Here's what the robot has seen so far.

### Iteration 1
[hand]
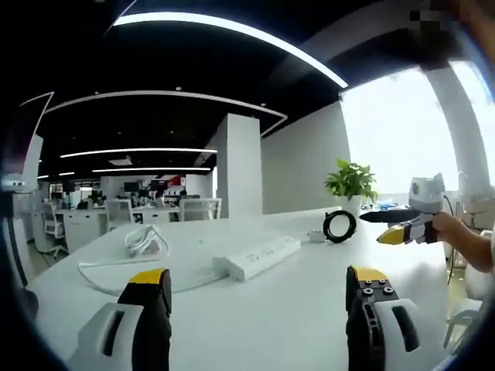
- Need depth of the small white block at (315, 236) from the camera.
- 45.1 cm.
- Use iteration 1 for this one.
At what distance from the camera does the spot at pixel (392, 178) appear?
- 160.2 cm.

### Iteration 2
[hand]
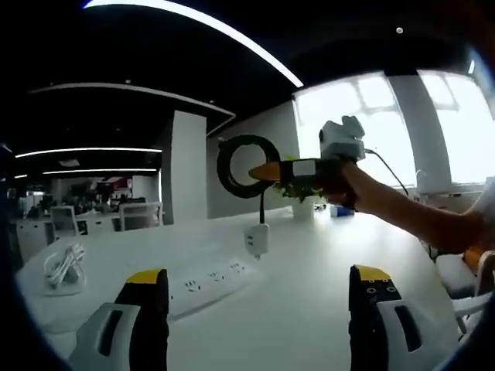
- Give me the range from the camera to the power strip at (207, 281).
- 21.5 cm.
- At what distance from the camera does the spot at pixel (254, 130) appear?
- 284.7 cm.
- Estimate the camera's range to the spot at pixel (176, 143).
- 246.8 cm.
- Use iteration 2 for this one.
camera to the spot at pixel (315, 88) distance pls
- 210.3 cm.
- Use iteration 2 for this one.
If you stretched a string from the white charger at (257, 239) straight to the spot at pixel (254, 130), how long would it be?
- 287.7 cm.
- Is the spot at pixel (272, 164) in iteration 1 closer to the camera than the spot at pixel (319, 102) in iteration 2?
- No.
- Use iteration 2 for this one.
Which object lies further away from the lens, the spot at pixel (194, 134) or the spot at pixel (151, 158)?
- The spot at pixel (151, 158).
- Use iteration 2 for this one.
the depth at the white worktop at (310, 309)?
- 16.7 cm.
